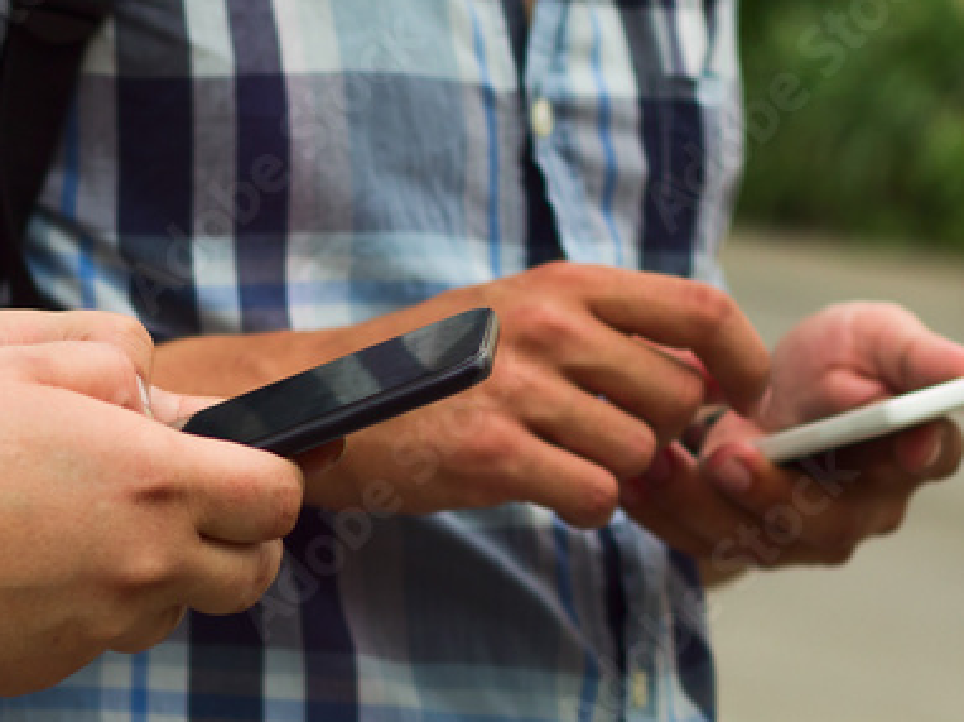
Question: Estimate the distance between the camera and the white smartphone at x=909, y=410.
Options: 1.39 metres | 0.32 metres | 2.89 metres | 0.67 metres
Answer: 1.39 metres

